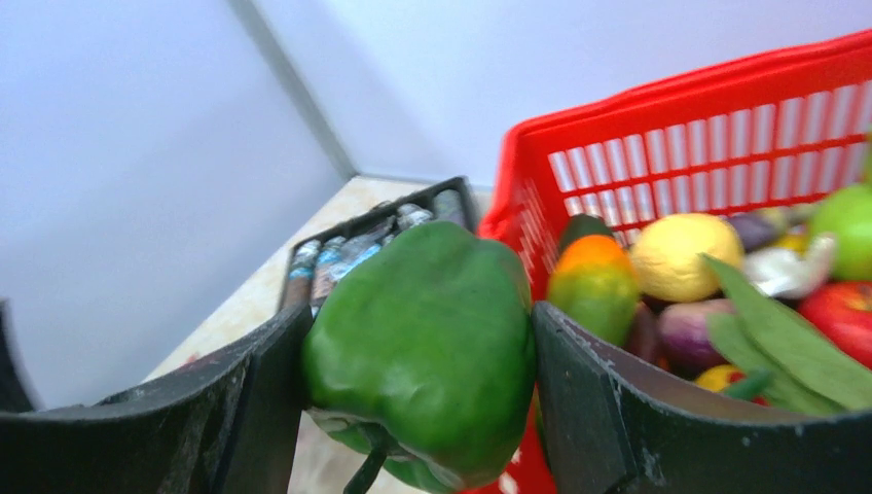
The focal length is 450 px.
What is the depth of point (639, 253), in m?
0.354
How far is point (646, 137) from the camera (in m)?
0.370
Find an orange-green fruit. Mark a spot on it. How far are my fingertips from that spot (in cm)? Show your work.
Where the fingertips would meet: pixel (424, 311), depth ≈ 14.9 cm
Orange-green fruit: pixel (594, 280), depth ≈ 30.8 cm
Ahead = object depth - fingertip depth = 30.8 - 14.9 = 15.9 cm
Right of the fingertips ≈ 11.4 cm
Down from the fingertips ≈ 0.1 cm
Distance = √(ahead² + right² + down²) = √(15.9² + 11.4² + 0.1²) = 19.6 cm
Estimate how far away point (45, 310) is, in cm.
71.5
